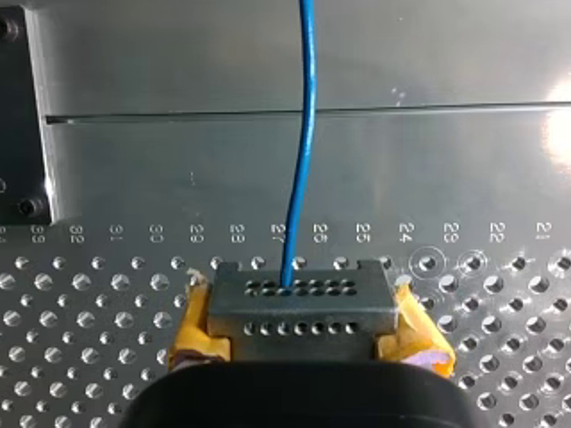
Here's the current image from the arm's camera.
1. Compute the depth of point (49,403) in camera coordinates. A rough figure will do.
around 11 in
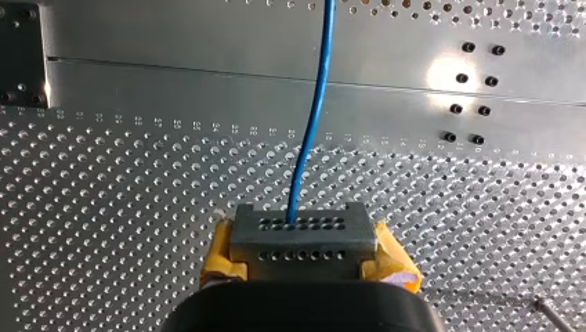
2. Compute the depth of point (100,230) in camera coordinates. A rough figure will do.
around 19 in
